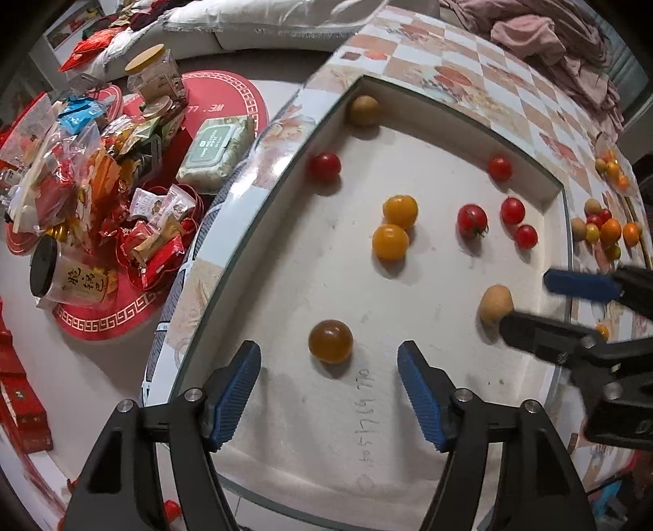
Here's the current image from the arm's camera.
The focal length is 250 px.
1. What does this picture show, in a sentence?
It shows robot grippers around a pale tray holding small, colorful round fruits or tomatoes, with a heap of packaged snacks nearby.
2. How far is the tray at x=449, y=118 away from the brown fruit at x=329, y=341 (cm)?
19.3
3. What's the brown fruit at x=329, y=341's width (cm)?
2.3
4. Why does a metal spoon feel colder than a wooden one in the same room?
Metal conducts heat away from your hand faster than wood does.
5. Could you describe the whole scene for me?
Small round fruits or tomatoes in red, orange and brown are scattered in a large pale tray with a dark rim, set on a patterned tablecloth. Black robot grippers with blue pads reach in from the bottom and the right. To the left are piles of packaged snacks on red decorated surfaces, and rumpled fabric lies in the background.
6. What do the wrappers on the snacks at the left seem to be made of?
Thin, shiny plastic
